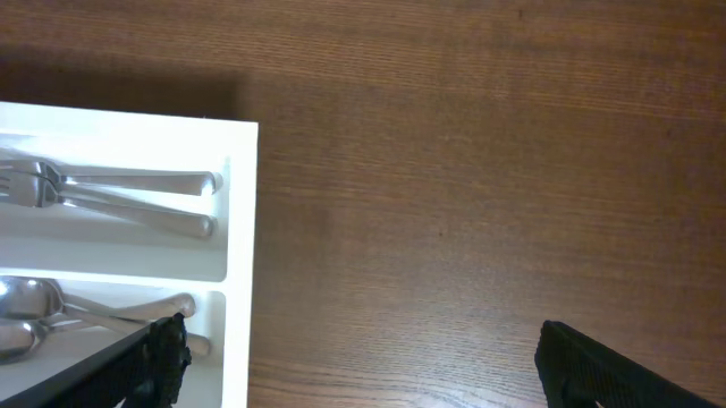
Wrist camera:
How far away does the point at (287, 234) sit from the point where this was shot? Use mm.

The point at (287, 234) has a depth from the camera of 313 millimetres.

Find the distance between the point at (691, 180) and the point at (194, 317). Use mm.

From the point at (691, 180) to the point at (194, 317) it is 443 millimetres.

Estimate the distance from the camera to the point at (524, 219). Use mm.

The camera is separated from the point at (524, 219) by 313 millimetres.

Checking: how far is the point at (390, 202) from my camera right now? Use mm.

The picture puts the point at (390, 202) at a depth of 311 millimetres.

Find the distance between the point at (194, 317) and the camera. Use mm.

The z-distance from the camera to the point at (194, 317) is 317 millimetres.

